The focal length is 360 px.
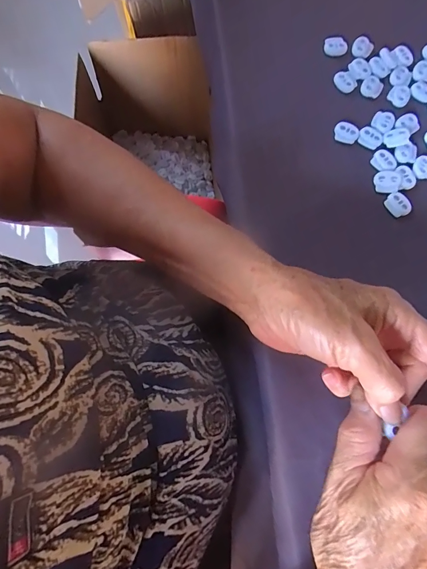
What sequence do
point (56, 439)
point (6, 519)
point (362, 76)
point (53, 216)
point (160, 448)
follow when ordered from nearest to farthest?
point (6, 519) < point (56, 439) < point (160, 448) < point (53, 216) < point (362, 76)

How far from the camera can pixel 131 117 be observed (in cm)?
80.4

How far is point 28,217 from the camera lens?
0.30m

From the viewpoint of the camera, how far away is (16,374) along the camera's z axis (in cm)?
16.4

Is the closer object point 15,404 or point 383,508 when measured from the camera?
point 15,404

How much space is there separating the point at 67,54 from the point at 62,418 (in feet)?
5.01

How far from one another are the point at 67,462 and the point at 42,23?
1512 mm

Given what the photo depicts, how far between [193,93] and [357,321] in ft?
2.38

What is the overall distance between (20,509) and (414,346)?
0.728ft

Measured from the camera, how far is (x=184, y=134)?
0.88 m

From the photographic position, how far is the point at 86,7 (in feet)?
3.27

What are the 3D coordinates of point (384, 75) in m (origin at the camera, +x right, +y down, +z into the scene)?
(0.167, -0.204, 0.349)

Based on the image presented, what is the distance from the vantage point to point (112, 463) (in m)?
0.21

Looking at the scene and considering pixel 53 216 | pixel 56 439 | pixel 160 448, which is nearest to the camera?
pixel 56 439

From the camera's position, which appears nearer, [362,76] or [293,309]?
[293,309]

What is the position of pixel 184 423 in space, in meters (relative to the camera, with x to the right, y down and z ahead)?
(-0.022, 0.102, 0.262)

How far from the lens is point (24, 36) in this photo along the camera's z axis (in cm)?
124.6

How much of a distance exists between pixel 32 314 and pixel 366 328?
0.582 ft

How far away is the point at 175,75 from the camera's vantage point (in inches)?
28.25

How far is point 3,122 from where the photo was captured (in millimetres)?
242

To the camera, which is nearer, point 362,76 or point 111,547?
point 111,547

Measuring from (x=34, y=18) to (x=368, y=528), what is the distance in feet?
5.14

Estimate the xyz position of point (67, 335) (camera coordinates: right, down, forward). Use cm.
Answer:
(-8.3, 2.9, 20.4)
